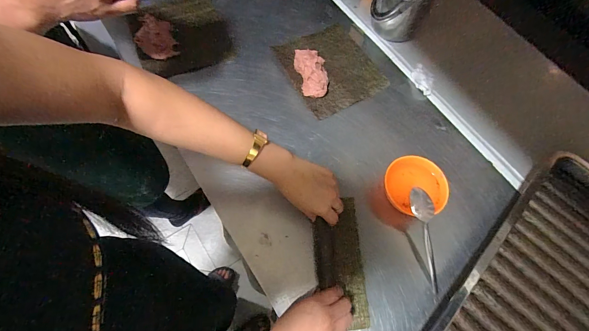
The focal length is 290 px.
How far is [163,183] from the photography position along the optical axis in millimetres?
802

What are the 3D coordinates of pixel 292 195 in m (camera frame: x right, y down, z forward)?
(-0.002, 0.042, 0.399)

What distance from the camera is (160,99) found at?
310 mm

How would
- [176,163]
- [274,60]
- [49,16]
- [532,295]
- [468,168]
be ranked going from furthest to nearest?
1. [176,163]
2. [274,60]
3. [468,168]
4. [532,295]
5. [49,16]

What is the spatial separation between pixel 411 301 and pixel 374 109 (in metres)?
0.36

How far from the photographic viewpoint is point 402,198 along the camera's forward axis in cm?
48.8

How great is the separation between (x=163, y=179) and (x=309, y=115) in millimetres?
476

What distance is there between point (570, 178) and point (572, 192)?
0.079 ft

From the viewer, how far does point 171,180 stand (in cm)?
123.6

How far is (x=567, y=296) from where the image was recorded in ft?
1.45

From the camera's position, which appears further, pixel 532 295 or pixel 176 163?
pixel 176 163

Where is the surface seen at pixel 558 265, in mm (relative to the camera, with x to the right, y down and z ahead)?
(429, 162, 457)

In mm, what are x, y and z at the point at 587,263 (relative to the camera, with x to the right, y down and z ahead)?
(480, 161, 460)

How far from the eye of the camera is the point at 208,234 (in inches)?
49.15

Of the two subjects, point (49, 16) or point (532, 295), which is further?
point (532, 295)

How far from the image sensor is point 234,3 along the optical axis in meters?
0.68

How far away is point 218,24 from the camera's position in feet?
2.12

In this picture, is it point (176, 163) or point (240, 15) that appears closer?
point (240, 15)

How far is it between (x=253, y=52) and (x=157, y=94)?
0.36 meters

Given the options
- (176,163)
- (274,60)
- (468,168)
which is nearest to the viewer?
(468,168)

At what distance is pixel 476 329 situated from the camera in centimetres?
41.3

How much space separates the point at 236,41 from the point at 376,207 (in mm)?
458

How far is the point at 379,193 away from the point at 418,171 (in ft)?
0.25
